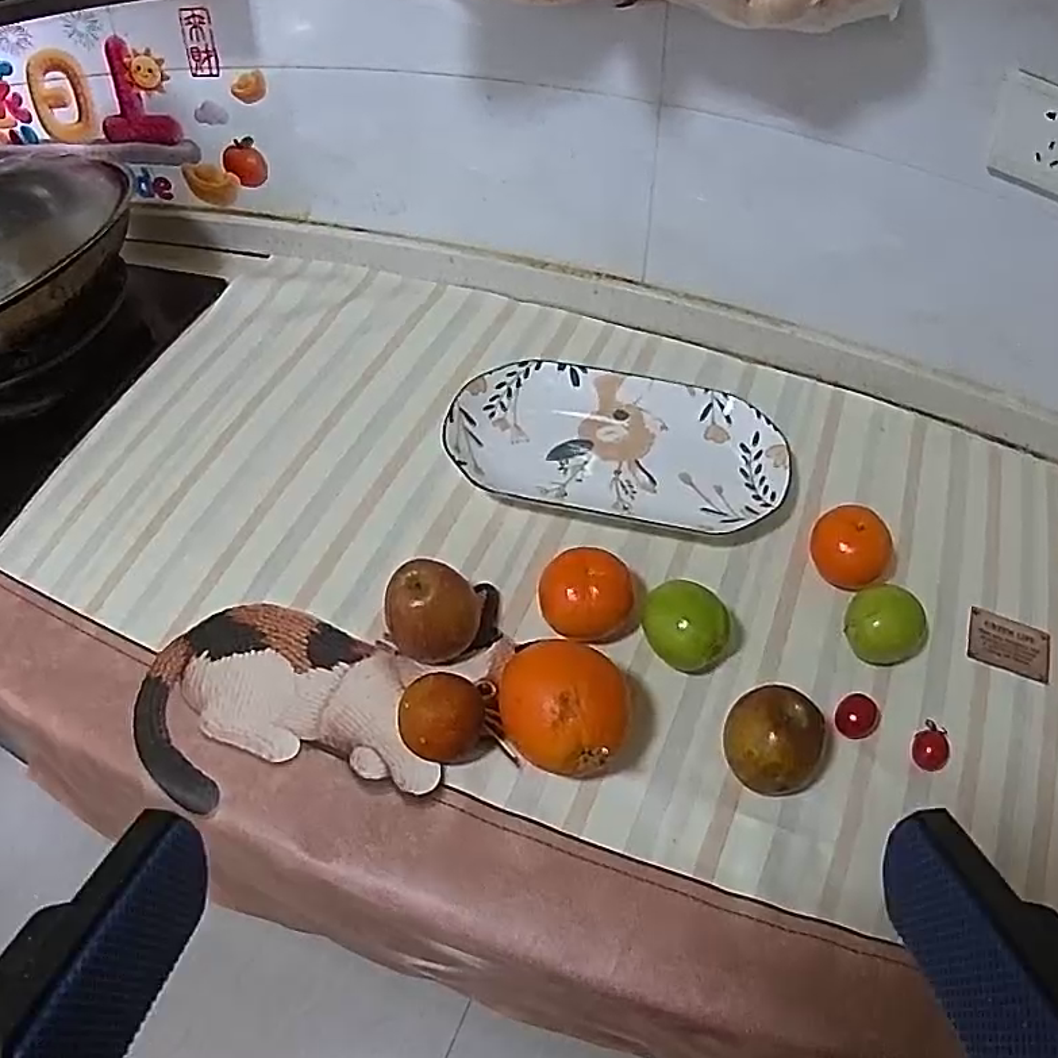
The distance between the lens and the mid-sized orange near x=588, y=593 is 20.9 in.
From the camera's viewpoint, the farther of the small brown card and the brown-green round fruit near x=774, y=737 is the small brown card.
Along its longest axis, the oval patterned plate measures 10.9 in.
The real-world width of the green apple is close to 2.6 in.
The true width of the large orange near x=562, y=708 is 3.1 in.
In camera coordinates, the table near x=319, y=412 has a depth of 27.2 in.
